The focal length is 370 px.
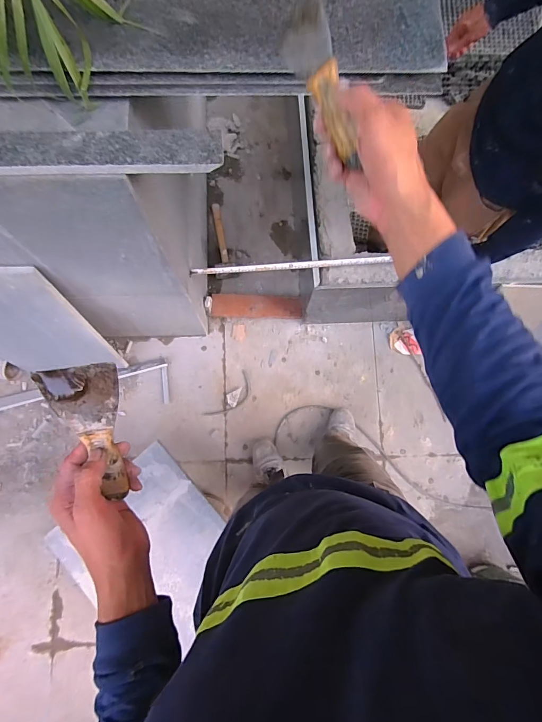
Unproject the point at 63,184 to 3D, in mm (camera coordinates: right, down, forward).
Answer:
(-332, -282, 584)

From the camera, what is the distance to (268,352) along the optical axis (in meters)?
1.514

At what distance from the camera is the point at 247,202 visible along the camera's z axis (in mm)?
1640

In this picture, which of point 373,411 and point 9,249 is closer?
point 9,249

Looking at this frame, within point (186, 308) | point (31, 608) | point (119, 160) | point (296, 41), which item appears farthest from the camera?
point (31, 608)

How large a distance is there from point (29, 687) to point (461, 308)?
1.861 meters

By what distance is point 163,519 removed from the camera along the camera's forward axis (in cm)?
105.4

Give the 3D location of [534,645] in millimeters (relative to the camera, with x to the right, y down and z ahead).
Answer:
(125, 135, 173)

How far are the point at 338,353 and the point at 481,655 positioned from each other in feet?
4.495

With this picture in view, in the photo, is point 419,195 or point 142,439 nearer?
point 419,195

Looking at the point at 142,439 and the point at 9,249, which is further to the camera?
the point at 142,439

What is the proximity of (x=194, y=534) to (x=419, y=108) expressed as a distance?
2.433m

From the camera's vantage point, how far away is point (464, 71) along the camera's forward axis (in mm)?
1888

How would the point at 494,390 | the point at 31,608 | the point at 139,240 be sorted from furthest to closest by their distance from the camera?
the point at 31,608 > the point at 139,240 > the point at 494,390

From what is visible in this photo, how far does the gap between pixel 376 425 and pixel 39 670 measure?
1.533 metres

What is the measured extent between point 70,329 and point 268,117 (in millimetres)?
1366

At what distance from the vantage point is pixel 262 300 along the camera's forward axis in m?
1.503

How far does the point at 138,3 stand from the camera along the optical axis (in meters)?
0.564

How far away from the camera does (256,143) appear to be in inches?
67.12

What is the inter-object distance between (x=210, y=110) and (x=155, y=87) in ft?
4.454

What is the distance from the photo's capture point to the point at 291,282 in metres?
1.555

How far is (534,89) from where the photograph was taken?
74.6 centimetres

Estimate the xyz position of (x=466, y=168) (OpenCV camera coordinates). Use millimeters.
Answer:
(522, -515, 977)
